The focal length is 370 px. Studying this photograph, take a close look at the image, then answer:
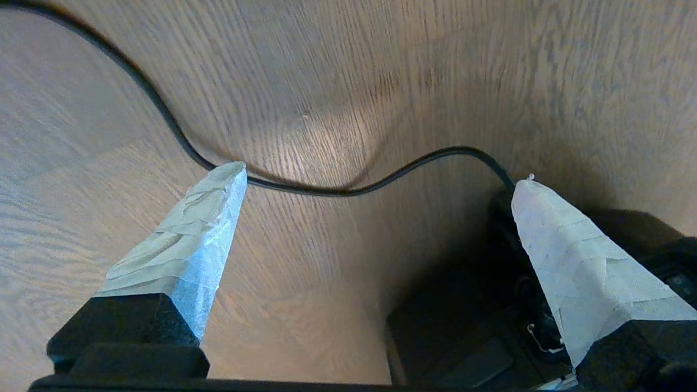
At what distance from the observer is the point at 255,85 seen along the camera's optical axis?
329mm

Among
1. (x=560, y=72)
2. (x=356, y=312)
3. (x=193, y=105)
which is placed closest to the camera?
(x=193, y=105)

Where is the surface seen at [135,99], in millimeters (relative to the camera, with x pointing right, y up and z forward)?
(-179, 81, 304)

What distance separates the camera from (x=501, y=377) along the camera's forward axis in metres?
0.400

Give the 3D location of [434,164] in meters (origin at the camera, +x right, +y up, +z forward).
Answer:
(0.107, 0.040, 0.455)

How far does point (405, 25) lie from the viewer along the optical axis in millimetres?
341

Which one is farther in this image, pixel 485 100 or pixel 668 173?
pixel 668 173

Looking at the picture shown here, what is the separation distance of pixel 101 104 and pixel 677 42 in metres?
0.650

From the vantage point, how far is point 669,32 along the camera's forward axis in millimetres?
448

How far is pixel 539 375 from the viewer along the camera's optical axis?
0.383 metres

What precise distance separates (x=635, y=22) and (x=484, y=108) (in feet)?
0.670

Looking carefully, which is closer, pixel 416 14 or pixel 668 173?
pixel 416 14

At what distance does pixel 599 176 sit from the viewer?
21.96 inches

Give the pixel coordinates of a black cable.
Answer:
(325,189)

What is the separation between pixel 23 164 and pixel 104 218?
0.078 meters

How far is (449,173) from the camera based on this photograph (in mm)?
471

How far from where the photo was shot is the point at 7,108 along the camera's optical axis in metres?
0.283

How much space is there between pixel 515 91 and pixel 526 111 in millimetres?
40
